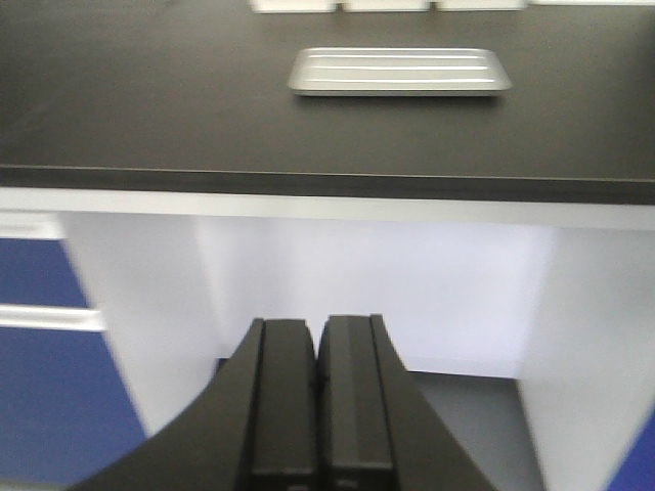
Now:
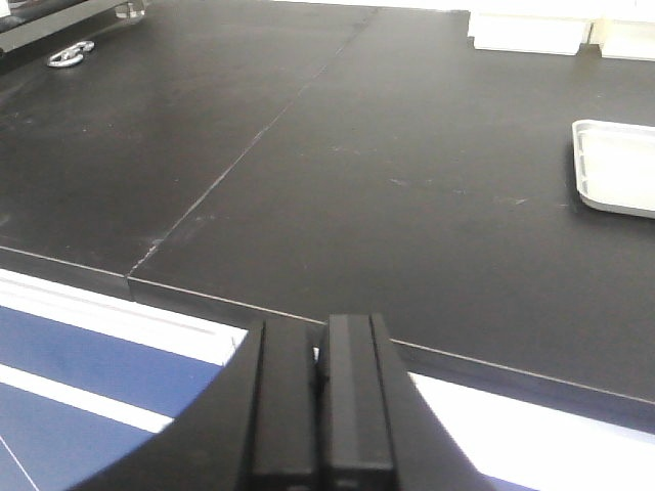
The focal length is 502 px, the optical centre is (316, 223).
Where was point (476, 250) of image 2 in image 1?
[221, 123]
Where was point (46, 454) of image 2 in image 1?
out of view
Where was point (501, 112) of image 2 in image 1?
[265, 50]
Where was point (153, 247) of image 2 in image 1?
out of view
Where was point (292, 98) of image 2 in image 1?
[105, 54]
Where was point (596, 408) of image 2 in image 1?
[273, 185]
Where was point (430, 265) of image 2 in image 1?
[188, 133]
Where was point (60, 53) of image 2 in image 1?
out of view
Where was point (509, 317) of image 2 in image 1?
[230, 150]
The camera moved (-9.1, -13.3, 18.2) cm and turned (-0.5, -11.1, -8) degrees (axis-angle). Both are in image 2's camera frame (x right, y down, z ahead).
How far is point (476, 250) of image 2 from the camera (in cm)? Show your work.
Match in image 1: (221, 123)
Lens distortion: small
Without the rotation = (221, 123) rotated by (0.5, 11.1, 8) degrees = (334, 115)
Disparity in x = 334 − 476 = -142 px
Pixels from centre = 334 − 316 = 18 px
Depth = (focal length × move right − pixels from centre × move ahead) ÷ disparity = (502 × (-9.1) − 18 × 18.2) ÷ (-142) = (-4568.2 − 327.6) ÷ (-142) = -4895.8 ÷ (-142) = 34.5 cm
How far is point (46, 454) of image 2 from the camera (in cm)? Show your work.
Match in image 1: out of view, so can't triangulate
Depth ≈ 69.4 cm
